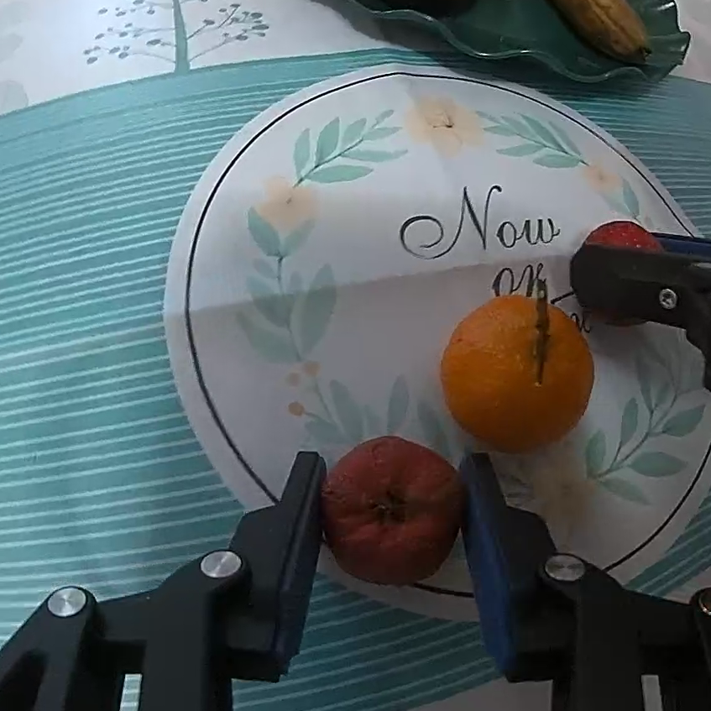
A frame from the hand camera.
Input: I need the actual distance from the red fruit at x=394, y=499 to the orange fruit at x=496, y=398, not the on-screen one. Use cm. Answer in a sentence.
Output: Measured in 3D, the distance from the red fruit at x=394, y=499 to the orange fruit at x=496, y=398 is 3.7 centimetres.
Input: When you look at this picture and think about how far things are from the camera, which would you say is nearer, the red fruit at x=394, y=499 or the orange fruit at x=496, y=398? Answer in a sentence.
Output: Between the red fruit at x=394, y=499 and the orange fruit at x=496, y=398, the one more in the foreground is the red fruit.
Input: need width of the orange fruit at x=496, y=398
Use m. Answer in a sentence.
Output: The real width of the orange fruit at x=496, y=398 is roughly 0.039 metres.
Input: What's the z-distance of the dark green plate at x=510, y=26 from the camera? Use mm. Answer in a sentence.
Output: The dark green plate at x=510, y=26 appears at a camera distance of 217 millimetres.
